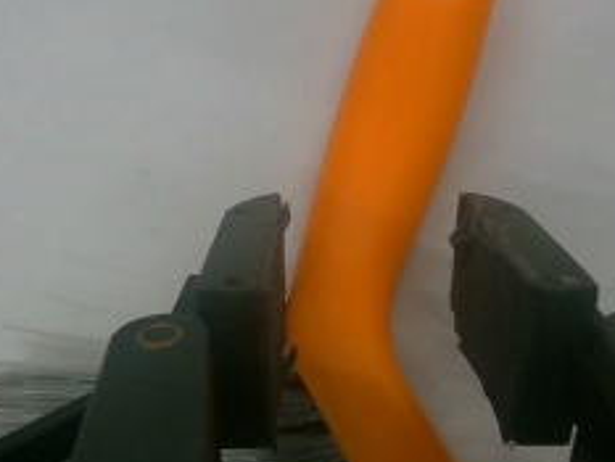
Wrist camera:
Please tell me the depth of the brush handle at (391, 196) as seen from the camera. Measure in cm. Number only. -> 10.3
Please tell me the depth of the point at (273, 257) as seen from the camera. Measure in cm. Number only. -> 8.2
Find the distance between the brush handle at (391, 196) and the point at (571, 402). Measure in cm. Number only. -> 4.6
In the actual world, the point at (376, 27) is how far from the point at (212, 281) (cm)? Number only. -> 7.2
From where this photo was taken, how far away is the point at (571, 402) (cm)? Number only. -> 7.3
